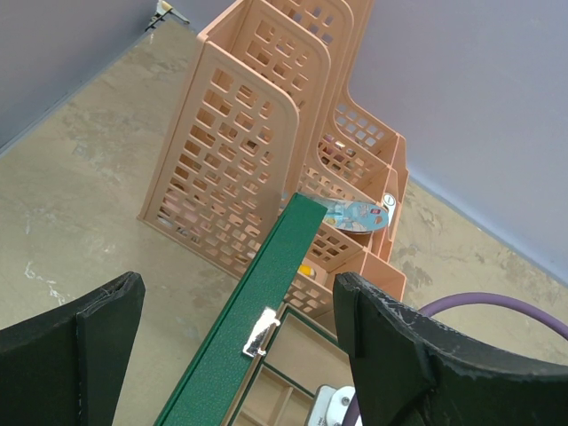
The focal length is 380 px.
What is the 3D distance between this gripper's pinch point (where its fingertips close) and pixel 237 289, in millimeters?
100

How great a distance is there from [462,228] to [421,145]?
0.181 metres

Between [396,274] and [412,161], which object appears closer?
[396,274]

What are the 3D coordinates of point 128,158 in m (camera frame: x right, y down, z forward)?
(-0.203, -0.071, 0.486)

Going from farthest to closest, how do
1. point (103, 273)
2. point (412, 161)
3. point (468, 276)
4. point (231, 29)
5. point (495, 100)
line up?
point (412, 161) → point (468, 276) → point (495, 100) → point (103, 273) → point (231, 29)

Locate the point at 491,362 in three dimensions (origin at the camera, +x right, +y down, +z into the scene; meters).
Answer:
(0.036, 0.026, 0.067)

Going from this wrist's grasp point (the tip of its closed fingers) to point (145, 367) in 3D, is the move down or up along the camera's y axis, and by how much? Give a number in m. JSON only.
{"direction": "down", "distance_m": 0.135}

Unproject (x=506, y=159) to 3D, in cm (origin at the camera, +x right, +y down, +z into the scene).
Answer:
(37.8, -9.1, 66.8)

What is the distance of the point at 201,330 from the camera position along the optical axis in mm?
430

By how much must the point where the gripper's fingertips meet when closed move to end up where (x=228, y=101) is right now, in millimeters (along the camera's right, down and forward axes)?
(-25, -108, 130)

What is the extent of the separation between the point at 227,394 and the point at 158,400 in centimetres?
22.2

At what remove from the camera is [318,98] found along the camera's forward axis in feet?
1.117

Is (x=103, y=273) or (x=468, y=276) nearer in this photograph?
(x=103, y=273)

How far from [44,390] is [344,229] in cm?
41.9

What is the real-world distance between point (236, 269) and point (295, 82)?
0.764ft

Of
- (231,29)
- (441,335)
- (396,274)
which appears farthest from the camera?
(396,274)

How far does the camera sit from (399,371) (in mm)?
88

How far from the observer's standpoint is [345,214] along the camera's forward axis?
504 mm

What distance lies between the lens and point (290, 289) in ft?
1.477

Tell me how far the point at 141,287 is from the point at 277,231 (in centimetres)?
14.0

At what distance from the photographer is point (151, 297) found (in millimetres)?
421

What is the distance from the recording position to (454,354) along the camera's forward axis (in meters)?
0.075

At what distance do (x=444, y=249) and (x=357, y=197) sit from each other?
25.6 cm

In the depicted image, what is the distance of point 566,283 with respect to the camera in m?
0.807

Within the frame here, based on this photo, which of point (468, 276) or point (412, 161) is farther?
point (412, 161)

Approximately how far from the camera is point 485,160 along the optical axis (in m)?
0.682

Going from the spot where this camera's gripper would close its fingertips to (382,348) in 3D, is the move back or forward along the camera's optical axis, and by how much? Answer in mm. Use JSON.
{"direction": "back", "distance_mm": 47}
